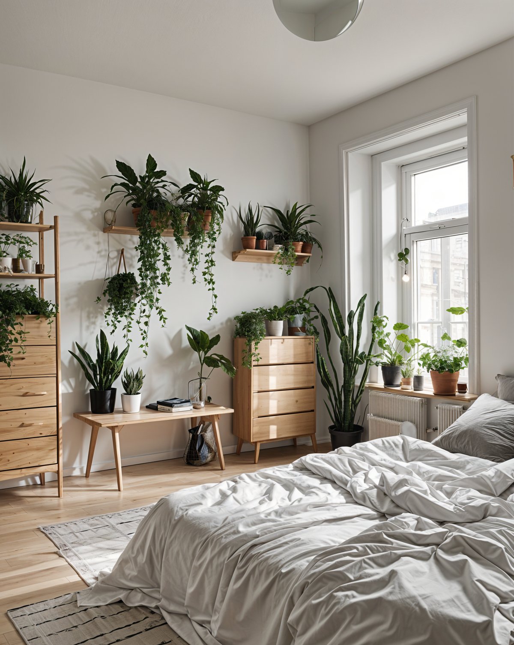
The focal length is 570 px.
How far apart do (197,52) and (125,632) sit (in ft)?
11.1

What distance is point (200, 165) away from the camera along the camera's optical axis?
4695mm

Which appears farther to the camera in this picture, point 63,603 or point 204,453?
point 204,453

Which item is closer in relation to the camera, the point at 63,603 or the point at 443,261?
the point at 63,603

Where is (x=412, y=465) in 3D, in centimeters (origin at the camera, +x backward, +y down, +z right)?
(-254, 64, 69)

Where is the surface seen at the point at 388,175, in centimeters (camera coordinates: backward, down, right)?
(-490, -126, 113)

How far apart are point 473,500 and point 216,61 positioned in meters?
3.24

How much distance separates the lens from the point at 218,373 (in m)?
4.81

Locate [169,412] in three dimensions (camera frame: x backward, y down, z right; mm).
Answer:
(-4145, 656, -636)

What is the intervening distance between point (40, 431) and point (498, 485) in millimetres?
2713

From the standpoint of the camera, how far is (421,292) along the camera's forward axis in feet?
15.5

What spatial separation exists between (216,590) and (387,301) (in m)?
3.38

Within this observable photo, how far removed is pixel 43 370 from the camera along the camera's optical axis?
11.9 feet

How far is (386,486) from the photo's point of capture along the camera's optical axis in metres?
2.15

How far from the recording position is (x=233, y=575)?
1.82 metres

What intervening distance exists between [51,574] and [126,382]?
1752 millimetres

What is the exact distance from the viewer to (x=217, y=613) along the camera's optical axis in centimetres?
186

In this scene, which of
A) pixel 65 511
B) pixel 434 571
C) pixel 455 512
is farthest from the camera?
pixel 65 511

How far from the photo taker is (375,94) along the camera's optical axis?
4516mm

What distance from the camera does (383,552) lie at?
1634 mm

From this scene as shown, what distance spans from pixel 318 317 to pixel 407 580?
3.81m

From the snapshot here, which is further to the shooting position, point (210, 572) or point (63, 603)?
point (63, 603)

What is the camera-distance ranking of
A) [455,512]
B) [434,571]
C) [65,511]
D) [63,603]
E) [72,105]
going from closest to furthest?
[434,571], [455,512], [63,603], [65,511], [72,105]
